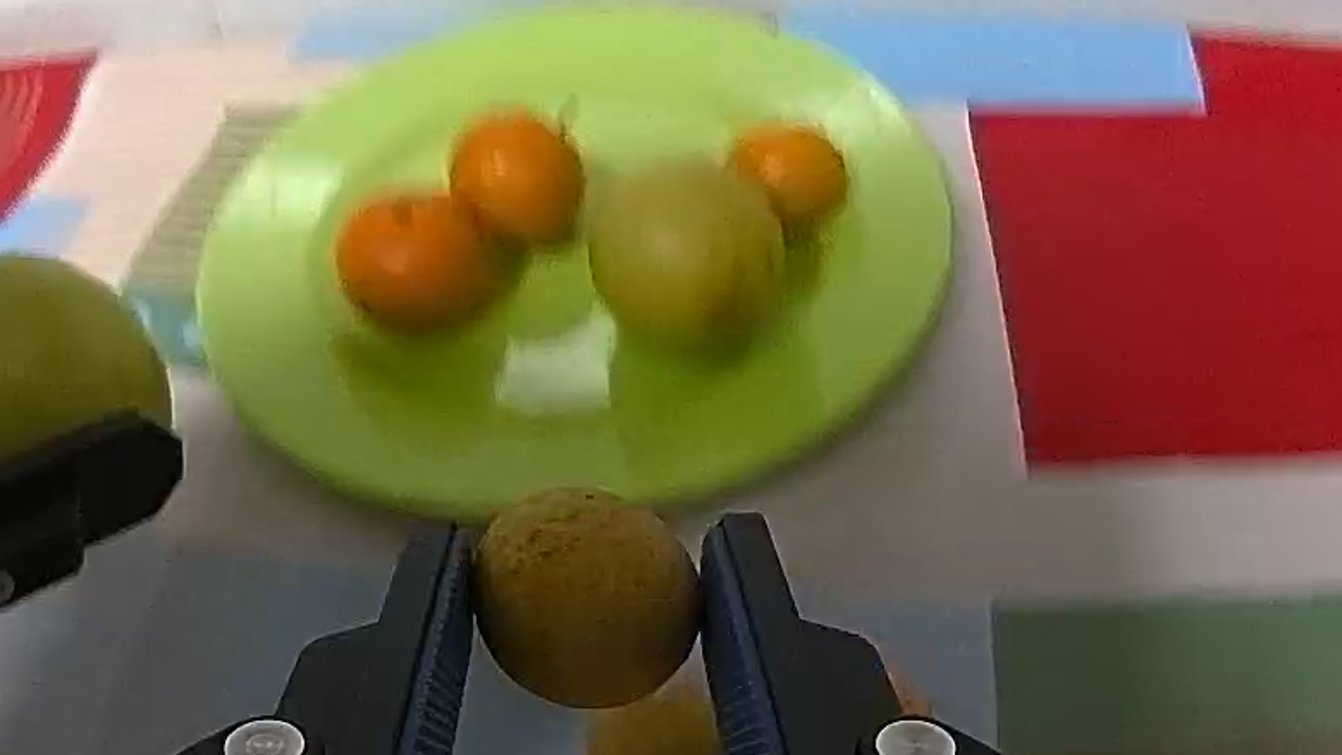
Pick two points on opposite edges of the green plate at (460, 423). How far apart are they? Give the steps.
Physical size ≈ 21.5 cm
Edges: (199, 286), (950, 229)
Size in the image = sqrt((950 - 199)^2 + (286 - 229)^2) = 753 px
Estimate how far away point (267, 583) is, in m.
0.241
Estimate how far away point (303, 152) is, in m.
0.346
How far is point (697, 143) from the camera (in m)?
0.338
